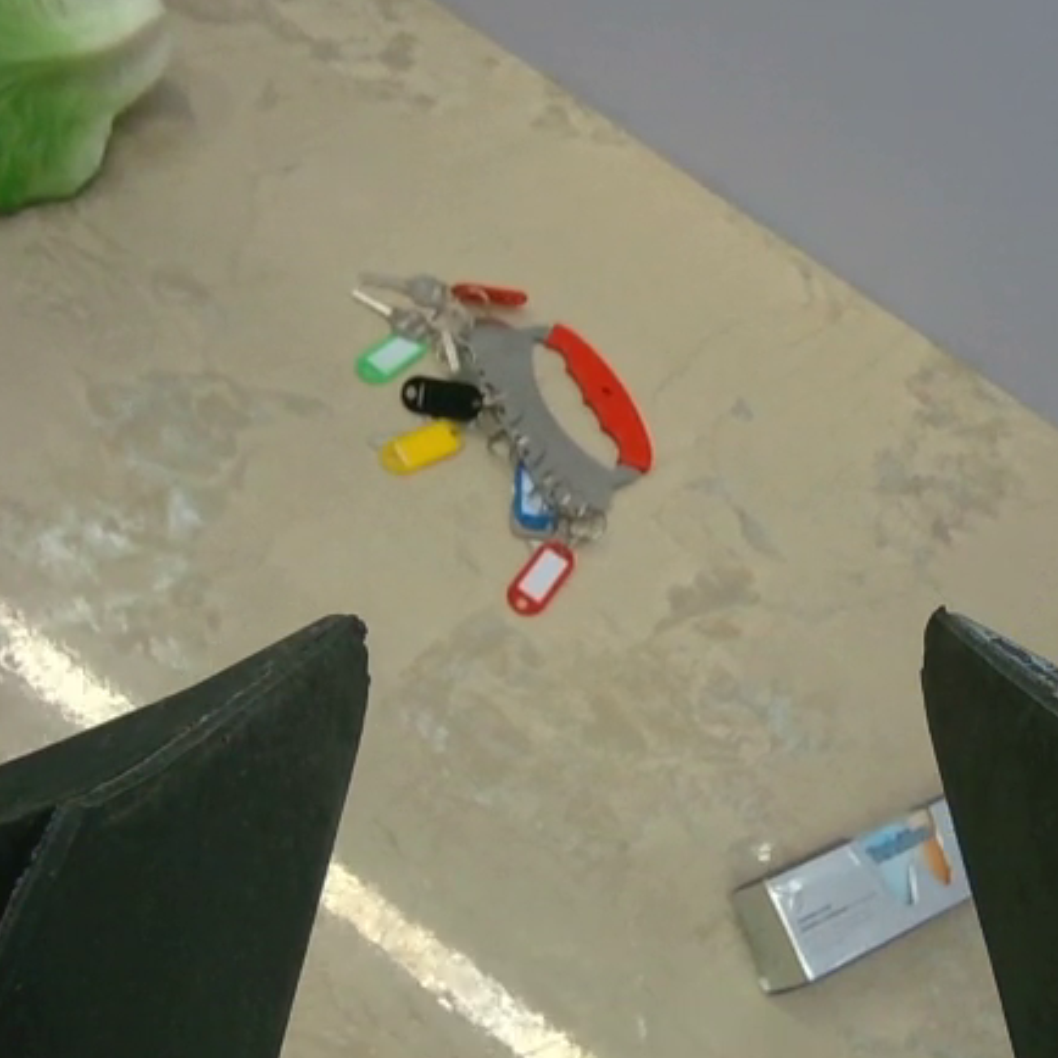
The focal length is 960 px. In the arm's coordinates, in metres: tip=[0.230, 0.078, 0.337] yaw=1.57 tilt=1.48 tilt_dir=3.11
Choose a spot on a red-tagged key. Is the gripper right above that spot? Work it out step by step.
Red-tagged key: at (552, 561)
Spot straight below the gripper: (409, 966)
Error right in the picture ≈ 0.049 m
Error up in the picture ≈ 0.207 m
Picture right, in the arm's axes = (cos(yaw), sin(yaw)) = (cos(1.57), sin(1.57)) = (0.001, 1.000)
Picture up, in the arm's axes = (-sin(yaw), cos(yaw)) = (-1.000, 0.001)
Move = error right · picture right + error up · picture up = 0.049 · (0.001, 1.000) + 0.207 · (-1.000, 0.001) = (-0.207, 0.049) m
New position = tip + move = (0.230, 0.078) + (-0.207, 0.049) = (0.023, 0.127) m
Distance to move = √((-0.207)² + 0.049²) = 0.213 m
Lined up (within 0.02 m)? 0.213 ≥ 0.02, so no
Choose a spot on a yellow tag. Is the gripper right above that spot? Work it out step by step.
Yellow tag: at (427, 444)
Spot straight below the gripper: (409, 966)
Error right in the picture ≈ -0.027 m
Error up in the picture ≈ 0.268 m
Picture right, in the arm's axes = (cos(yaw), sin(yaw)) = (cos(1.57), sin(1.57)) = (0.001, 1.000)
Picture up, in the arm's axes = (-sin(yaw), cos(yaw)) = (-1.000, 0.001)
Move = error right · picture right + error up · picture up = -0.027 · (0.001, 1.000) + 0.268 · (-1.000, 0.001) = (-0.268, -0.027) m
New position = tip + move = (0.230, 0.078) + (-0.268, -0.027) = (-0.038, 0.051) m
Distance to move = √((-0.268)² + (-0.027)²) = 0.269 m
Lined up (within 0.02 m)? 0.269 ≥ 0.02, so no
